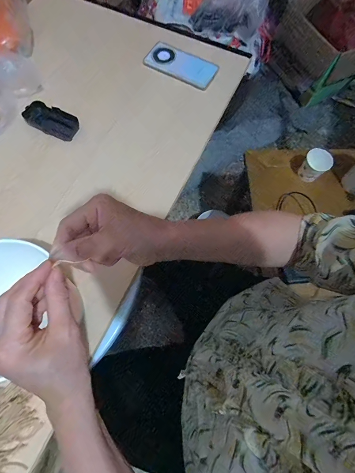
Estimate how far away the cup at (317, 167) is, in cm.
76.2
